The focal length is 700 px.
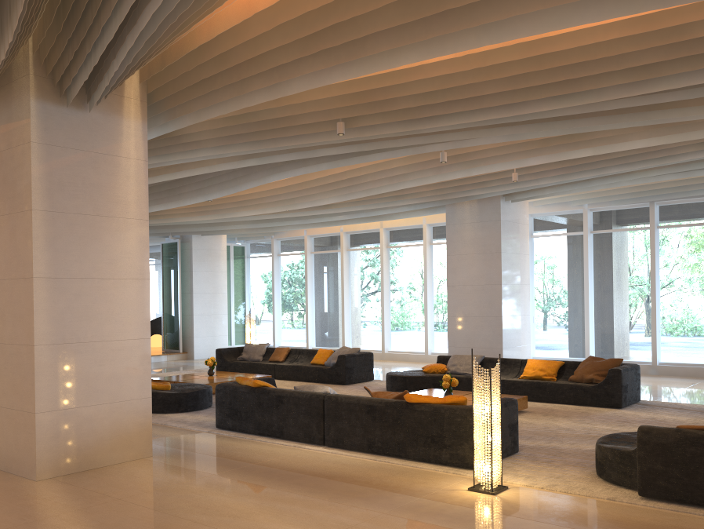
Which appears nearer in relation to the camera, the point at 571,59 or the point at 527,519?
the point at 527,519

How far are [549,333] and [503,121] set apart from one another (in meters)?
9.11

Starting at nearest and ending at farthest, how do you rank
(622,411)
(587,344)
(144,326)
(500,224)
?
(144,326) < (622,411) < (500,224) < (587,344)

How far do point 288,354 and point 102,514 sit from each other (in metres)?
9.61

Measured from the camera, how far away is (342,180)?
41.8ft

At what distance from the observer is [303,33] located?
570 centimetres

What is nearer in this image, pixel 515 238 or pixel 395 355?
pixel 515 238

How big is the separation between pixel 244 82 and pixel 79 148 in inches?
68.8

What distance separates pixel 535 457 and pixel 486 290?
703 cm

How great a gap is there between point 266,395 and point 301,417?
593mm

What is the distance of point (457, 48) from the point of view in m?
5.40

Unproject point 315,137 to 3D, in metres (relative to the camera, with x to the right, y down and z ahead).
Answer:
(-0.43, -1.50, 8.36)

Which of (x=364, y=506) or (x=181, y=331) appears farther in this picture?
(x=181, y=331)

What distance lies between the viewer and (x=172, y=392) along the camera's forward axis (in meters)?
10.1

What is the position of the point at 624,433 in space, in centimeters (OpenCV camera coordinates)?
(256, 159, 644)

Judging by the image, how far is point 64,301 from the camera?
664 centimetres

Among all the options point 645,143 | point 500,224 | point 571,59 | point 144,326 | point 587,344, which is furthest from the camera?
point 587,344

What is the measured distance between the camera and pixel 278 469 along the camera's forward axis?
6.62 metres

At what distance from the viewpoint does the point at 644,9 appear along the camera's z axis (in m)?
4.68

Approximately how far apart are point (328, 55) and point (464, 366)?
7.08m

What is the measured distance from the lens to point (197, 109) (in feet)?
23.6

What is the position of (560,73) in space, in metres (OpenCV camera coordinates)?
(1.98, -1.80, 6.67)

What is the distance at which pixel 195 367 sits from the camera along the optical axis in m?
17.1
